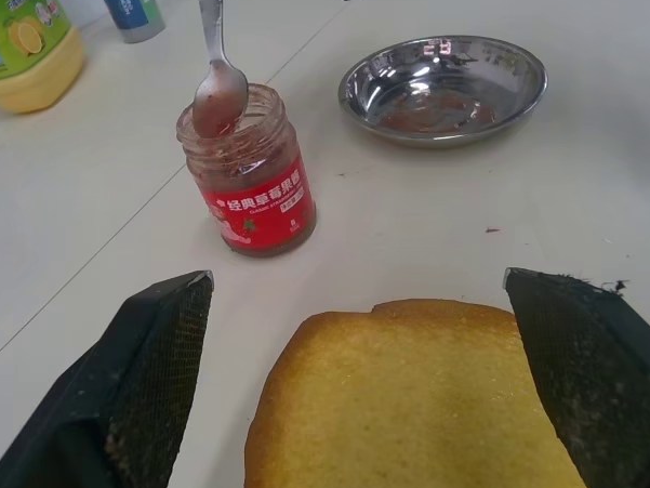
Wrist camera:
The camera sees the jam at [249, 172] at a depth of 207mm.
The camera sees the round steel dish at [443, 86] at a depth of 330mm.
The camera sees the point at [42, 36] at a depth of 453mm.
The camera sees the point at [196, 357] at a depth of 91mm.
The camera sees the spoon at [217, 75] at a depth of 196mm.
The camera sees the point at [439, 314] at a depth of 180mm.
